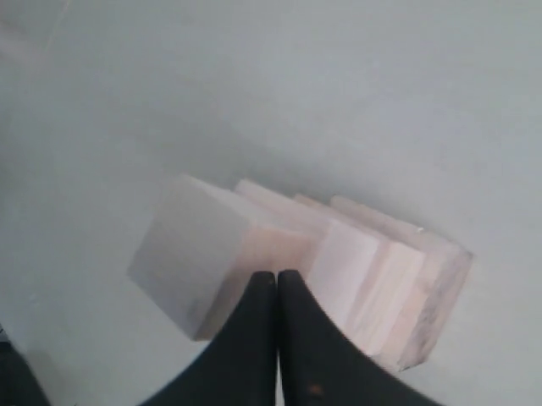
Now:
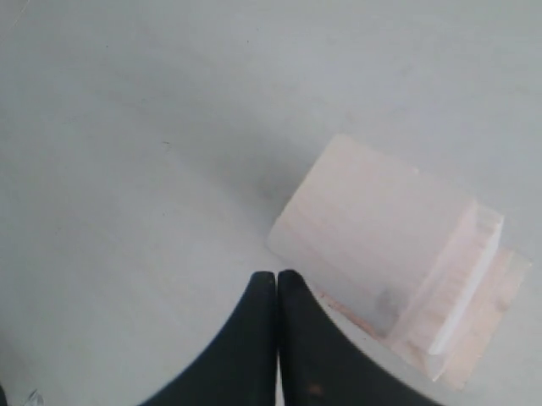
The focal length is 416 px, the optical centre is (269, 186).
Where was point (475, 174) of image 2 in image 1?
[425, 160]
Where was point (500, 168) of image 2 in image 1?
[447, 151]
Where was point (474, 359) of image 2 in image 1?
[406, 339]
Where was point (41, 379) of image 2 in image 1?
[81, 395]
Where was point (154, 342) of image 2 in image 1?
[166, 353]
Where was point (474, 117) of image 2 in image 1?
[420, 104]
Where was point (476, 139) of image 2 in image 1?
[423, 126]
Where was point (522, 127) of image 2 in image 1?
[465, 107]
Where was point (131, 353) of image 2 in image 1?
[149, 364]
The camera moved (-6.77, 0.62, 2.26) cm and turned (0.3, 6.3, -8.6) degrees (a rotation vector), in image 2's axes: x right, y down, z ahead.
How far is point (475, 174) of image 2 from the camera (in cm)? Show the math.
In image 1: (425, 160)
Lens distortion: small
Corrected for the turn = (425, 160) rotated by (-0.3, -6.3, 8.6) degrees = (377, 182)
Parallax in x = 377 − 475 = -98 px
Pixels from centre = 377 − 269 = 108 px
Depth = (focal length × move right − pixels from centre × move ahead) / parallax = (416 × (-6.77) − 108 × 2.26) / (-98) = (-2816.32 − 244.08) / (-98) = -3060.4 / (-98) = 31.2 cm
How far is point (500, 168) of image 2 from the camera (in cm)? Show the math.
In image 1: (447, 151)
Lens distortion: small
Corrected for the turn = (447, 151) rotated by (-0.3, -6.3, 8.6) degrees = (398, 177)
Parallax in x = 398 − 500 = -102 px
Pixels from centre = 398 − 269 = 129 px
Depth = (focal length × move right − pixels from centre × move ahead) / parallax = (416 × (-6.77) − 129 × 2.26) / (-102) = (-2816.32 − 291.54) / (-102) = -3107.86 / (-102) = 30.5 cm
